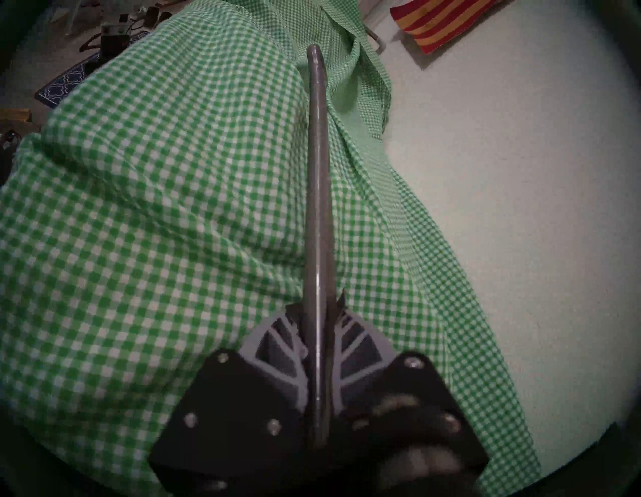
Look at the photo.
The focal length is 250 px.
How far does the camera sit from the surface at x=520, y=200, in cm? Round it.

22cm

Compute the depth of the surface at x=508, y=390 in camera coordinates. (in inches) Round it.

6in

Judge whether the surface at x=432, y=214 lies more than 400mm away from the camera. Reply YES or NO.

NO

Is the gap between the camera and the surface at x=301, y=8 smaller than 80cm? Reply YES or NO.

YES

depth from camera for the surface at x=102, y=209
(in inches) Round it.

3in

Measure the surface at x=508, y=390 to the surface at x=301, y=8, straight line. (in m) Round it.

0.58m

